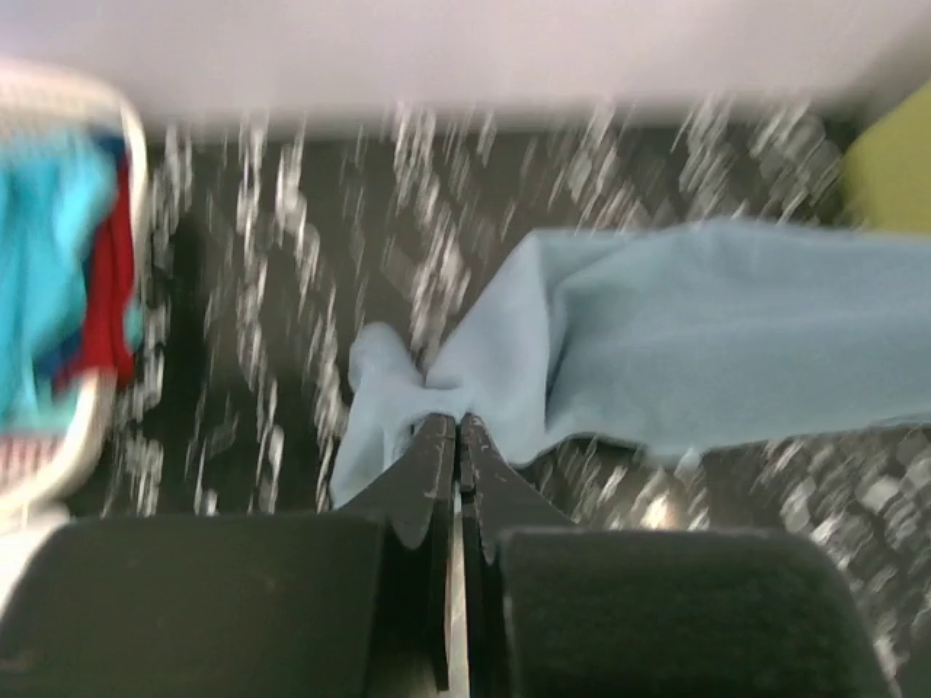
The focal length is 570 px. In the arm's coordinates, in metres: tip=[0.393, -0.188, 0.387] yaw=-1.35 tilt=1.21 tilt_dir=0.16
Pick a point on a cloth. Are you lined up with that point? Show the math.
Cloth: pixel (56, 181)
Going straight down, the gripper lands at: (396, 513)
Offset right in the image ~ -0.250 m
Offset up in the image ~ 0.207 m
Image right, in the arm's axes = (cos(yaw), sin(yaw)) = (cos(-1.35), sin(-1.35)) = (0.219, -0.976)
Image up, in the arm's axes = (-sin(yaw), cos(yaw)) = (0.976, 0.219)
Move = offset right * image right + offset up * image up = -0.250 * (0.219, -0.976) + 0.207 * (0.976, 0.219) = (0.147, 0.289) m
Goal = tip + move = (0.393, -0.188) + (0.147, 0.289) = (0.540, 0.101) m
Length of the move = sqrt(0.147**2 + 0.289**2) = 0.324 m
Lined up (within 0.02 m)? 0.324 >= 0.02, so no
